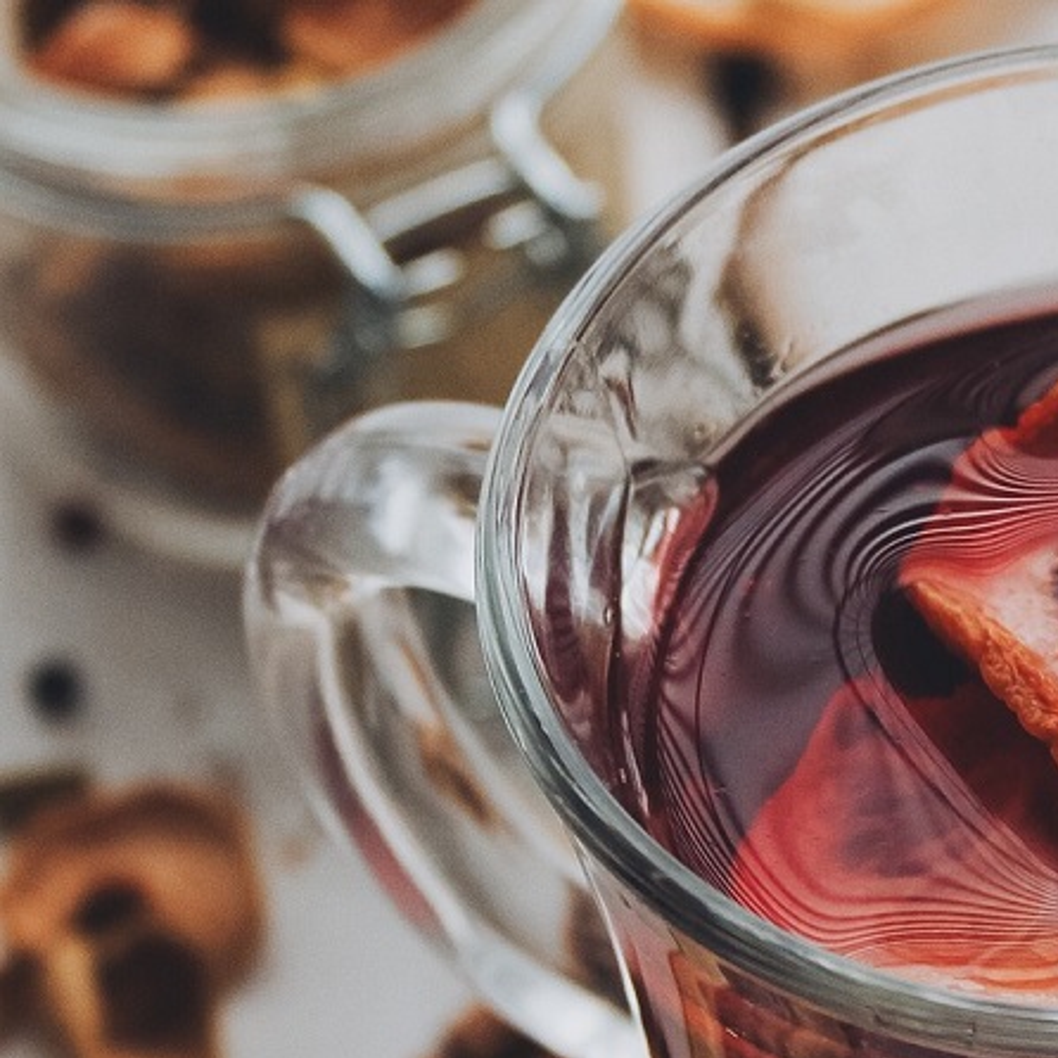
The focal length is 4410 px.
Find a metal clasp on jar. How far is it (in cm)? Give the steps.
Pixel: (444, 259)
Edge pixels: (290, 413), (568, 162)
Size in the image = sqrt((568 - 290)^2 + (413 - 162)^2) = 375 px
Actual size: about 3.5 cm
Depth = focal length * actual size / size in the image = 4410 * 3.5 / 375 = 41.2 cm
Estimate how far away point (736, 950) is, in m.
0.25
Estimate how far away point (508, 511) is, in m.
0.27
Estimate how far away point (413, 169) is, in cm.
42.1
